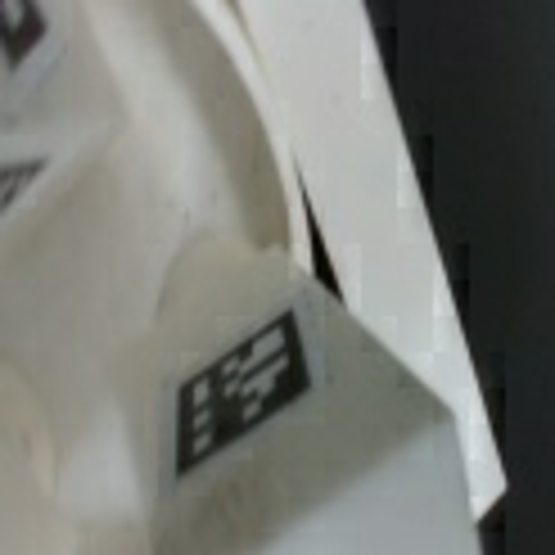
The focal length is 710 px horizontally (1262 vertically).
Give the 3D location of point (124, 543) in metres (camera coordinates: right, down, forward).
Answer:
(-0.037, 0.036, 0.178)

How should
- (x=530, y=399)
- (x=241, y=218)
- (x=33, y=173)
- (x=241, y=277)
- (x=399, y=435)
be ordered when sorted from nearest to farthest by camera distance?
(x=399, y=435)
(x=33, y=173)
(x=241, y=277)
(x=241, y=218)
(x=530, y=399)

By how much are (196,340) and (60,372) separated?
0.053 m

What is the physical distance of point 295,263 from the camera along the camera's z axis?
0.433ft

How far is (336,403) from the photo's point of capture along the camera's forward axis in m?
0.093

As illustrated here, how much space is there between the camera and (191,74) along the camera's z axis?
0.157m

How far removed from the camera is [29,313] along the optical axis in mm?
166

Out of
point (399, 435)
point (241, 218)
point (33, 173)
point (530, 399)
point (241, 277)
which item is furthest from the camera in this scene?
point (530, 399)

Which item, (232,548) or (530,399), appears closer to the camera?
(232,548)

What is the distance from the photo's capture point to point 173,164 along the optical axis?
162 mm

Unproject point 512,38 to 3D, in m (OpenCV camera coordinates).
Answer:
(0.057, -0.033, 0.171)

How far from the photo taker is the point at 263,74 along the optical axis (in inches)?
5.45

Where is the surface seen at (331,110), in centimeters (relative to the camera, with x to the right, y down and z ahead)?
(1.1, -1.8, 14.0)

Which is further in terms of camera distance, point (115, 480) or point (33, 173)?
point (115, 480)

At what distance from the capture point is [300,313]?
117mm

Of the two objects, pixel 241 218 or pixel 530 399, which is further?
pixel 530 399

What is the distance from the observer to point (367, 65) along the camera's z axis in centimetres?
13.9

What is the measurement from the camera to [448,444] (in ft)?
0.260

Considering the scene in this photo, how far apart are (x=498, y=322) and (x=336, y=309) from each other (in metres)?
0.090

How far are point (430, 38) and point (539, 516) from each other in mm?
87

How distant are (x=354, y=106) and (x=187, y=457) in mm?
58

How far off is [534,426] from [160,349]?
0.365 ft

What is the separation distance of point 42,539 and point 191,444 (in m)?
0.057
